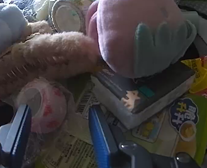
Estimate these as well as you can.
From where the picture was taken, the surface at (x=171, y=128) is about 11.7 cm away.
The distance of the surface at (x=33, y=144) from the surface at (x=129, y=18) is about 13.4 cm.
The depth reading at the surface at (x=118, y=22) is 9.0 cm.
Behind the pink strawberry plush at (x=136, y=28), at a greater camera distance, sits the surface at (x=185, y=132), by 2.7 cm.
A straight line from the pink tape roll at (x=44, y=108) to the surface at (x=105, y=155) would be 6.8 cm long.
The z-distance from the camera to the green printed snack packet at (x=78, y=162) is 12.1 cm.
